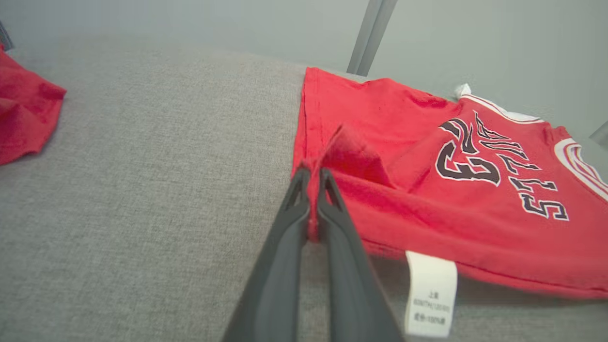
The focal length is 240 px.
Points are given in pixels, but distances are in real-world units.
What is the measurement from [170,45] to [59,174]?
9.35 inches

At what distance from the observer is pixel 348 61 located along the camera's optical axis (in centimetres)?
67.0

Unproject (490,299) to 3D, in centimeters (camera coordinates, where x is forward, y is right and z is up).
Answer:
(15.5, 12.5, -8.7)

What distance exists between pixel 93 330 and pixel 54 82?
0.787 ft

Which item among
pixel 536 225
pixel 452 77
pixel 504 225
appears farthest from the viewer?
pixel 452 77

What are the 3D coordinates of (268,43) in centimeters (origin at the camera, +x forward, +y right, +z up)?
(62.7, -9.7, 34.7)

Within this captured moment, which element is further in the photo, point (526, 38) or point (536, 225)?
point (526, 38)

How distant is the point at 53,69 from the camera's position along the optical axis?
229mm

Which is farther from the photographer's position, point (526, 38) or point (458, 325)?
point (526, 38)

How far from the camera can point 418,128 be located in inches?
10.77

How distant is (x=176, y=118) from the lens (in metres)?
0.206

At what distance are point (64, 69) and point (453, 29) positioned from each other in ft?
2.675

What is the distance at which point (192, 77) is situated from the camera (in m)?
0.260

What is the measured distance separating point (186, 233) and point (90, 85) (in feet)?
0.644

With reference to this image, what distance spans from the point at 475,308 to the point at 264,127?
209 millimetres

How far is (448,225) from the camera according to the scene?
0.154 m

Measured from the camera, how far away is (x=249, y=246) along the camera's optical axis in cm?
14.6

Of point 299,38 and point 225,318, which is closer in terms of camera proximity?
point 225,318

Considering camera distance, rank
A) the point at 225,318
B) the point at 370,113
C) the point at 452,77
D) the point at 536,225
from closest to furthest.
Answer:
the point at 225,318 < the point at 536,225 < the point at 370,113 < the point at 452,77

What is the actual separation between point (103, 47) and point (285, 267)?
375mm

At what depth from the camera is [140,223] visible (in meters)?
0.142

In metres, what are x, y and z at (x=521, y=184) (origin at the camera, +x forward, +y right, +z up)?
(0.235, 0.225, -0.015)

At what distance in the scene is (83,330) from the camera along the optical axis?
0.107 metres
